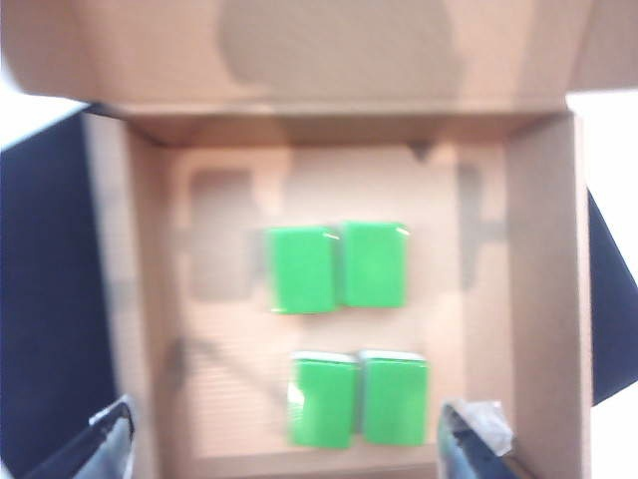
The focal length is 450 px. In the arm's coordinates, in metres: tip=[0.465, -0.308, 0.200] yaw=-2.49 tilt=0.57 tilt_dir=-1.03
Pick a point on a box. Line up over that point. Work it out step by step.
Box: at (420, 114)
Where the gripper would land: (289, 324)
Gap right in the image ≈ 0.054 m
Gap up in the image ≈ 0.101 m
Image right, in the arm's axes = (cos(yaw), sin(yaw)) = (cos(-2.49), sin(-2.49)) = (-0.795, -0.606)
Image up, in the arm's axes = (-sin(yaw), cos(yaw)) = (0.606, -0.795)
Move = gap right * image right + gap up * image up = 0.054 * (-0.795, -0.606) + 0.101 * (0.606, -0.795) = (0.018, -0.113) m
Goal = tip + move = (0.465, -0.308) + (0.018, -0.113) = (0.483, -0.421) m
Distance to move = sqrt(0.018^2 + (-0.113)^2) = 0.114 m
Lined up before moving (within 0.02 m)? 0.114 >= 0.02, so no
